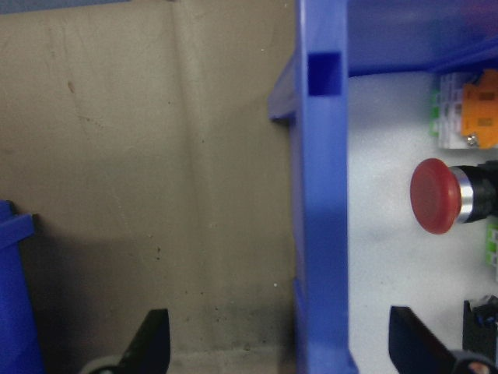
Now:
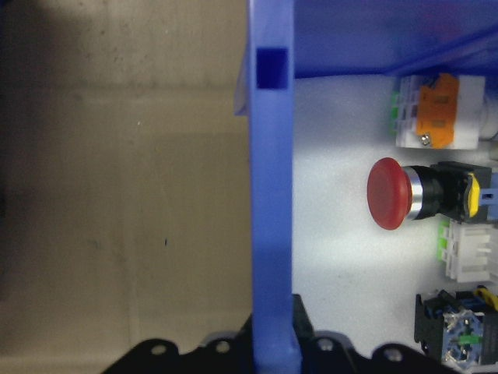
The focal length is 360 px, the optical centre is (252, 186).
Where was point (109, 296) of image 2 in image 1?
out of view
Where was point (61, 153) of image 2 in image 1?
out of view
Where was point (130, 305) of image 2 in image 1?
out of view
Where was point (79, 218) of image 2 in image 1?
out of view
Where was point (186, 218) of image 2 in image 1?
out of view
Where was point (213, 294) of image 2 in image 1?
out of view
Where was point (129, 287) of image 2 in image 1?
out of view
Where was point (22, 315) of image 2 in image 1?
out of view
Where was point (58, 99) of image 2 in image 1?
out of view
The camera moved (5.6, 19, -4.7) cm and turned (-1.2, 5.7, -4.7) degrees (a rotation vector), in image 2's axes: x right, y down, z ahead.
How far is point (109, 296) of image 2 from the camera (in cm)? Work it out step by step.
Match in image 1: out of view, so can't triangulate
Depth ≈ 32.1 cm
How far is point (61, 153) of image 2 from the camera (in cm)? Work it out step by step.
Match in image 1: out of view, so can't triangulate
Depth ≈ 29.5 cm
